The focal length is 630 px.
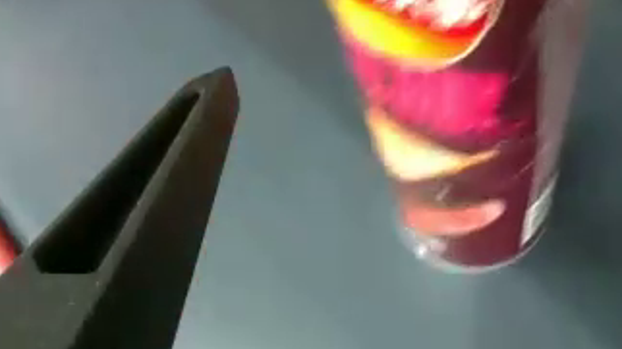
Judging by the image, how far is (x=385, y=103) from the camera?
16.0cm

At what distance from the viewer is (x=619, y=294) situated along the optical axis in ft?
0.775

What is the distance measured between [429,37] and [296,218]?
166 mm

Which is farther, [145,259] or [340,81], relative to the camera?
[340,81]

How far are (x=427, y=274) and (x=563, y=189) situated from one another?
0.227 ft

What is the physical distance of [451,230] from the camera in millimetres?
216

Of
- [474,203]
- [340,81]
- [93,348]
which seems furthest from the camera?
[340,81]

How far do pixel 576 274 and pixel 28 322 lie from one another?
0.214 m

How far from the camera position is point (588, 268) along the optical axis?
244mm

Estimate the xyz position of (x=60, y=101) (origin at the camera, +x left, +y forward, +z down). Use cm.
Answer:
(12.1, 34.2, -3.8)

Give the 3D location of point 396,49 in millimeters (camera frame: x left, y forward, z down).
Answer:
(-19, 133, -27)

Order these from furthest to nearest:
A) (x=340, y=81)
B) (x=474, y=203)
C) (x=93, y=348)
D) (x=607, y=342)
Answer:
(x=340, y=81) → (x=607, y=342) → (x=474, y=203) → (x=93, y=348)

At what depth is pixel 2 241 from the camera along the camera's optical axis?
0.311m

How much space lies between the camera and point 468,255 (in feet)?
0.771

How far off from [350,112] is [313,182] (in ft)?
0.130

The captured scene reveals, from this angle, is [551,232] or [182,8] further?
[182,8]

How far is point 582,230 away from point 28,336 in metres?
0.224

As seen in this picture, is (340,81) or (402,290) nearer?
(402,290)

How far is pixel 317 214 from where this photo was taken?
0.920 feet

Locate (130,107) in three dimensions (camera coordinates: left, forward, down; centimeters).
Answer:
(8.6, 33.2, -3.4)

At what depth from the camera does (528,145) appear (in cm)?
16.6

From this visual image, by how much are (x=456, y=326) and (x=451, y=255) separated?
29mm

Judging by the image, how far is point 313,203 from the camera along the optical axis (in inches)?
11.16
